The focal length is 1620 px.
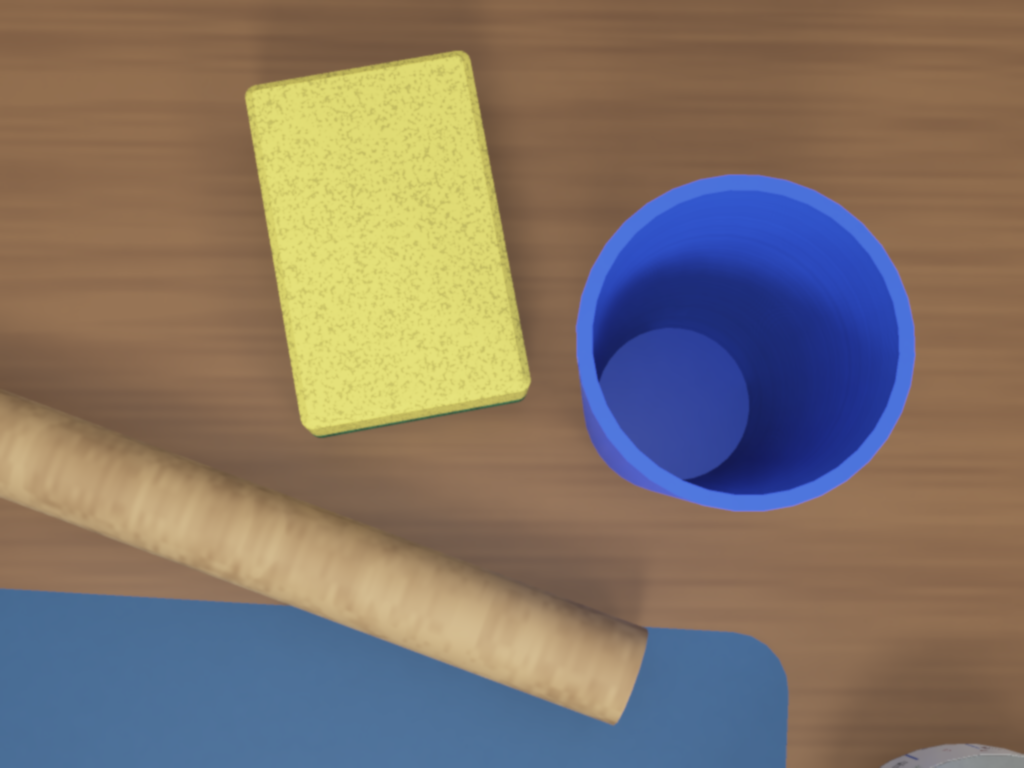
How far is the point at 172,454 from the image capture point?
1.313ft

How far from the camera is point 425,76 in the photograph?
40.1cm

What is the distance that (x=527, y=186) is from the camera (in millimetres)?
427

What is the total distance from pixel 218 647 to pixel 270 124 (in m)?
0.132

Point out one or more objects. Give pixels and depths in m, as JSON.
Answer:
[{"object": "cup", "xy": [743, 345], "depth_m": 0.406}]

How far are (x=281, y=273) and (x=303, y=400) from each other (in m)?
0.032

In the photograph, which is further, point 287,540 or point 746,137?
point 746,137

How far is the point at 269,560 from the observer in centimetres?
38.8

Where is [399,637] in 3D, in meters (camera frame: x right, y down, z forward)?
(-0.027, 0.061, 0.392)

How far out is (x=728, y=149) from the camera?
1.411 ft

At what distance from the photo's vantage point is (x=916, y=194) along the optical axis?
16.93 inches

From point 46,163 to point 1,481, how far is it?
88 mm

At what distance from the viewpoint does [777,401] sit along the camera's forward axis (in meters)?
0.391

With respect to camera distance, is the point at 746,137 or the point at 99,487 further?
the point at 746,137

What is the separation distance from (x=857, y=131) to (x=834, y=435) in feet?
0.423

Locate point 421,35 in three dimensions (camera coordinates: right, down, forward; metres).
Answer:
(-0.024, -0.093, 0.431)

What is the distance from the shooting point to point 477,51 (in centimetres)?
43.1

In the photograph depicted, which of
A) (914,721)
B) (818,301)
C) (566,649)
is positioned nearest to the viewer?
(818,301)
